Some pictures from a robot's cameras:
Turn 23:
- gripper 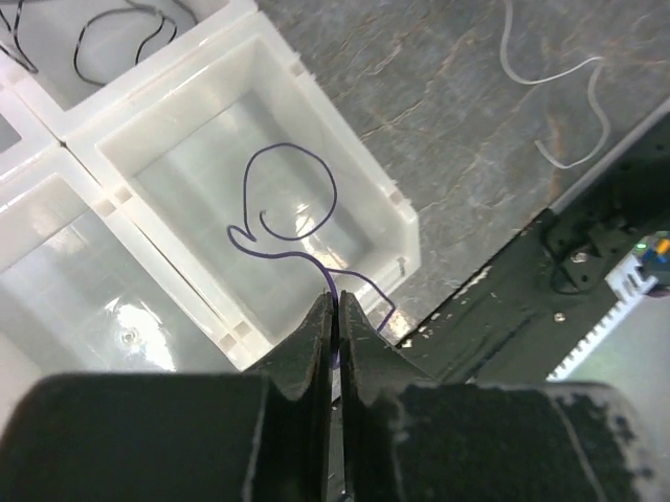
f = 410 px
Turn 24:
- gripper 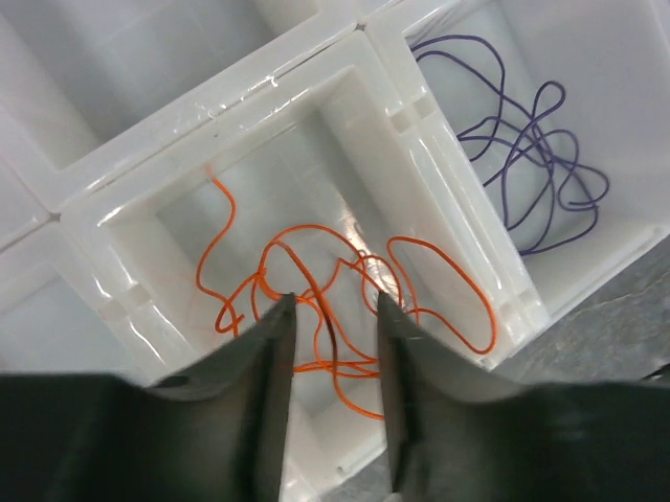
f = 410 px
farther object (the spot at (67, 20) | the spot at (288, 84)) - The spot at (67, 20)
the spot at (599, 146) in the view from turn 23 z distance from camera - 14.4 in
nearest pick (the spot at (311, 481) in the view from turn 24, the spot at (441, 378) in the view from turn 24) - The spot at (441, 378) in the view from turn 24
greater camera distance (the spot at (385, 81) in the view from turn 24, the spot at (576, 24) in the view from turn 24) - The spot at (576, 24) in the view from turn 24
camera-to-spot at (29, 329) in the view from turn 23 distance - 10.0 in
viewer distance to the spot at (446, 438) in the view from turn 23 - 1.2 in
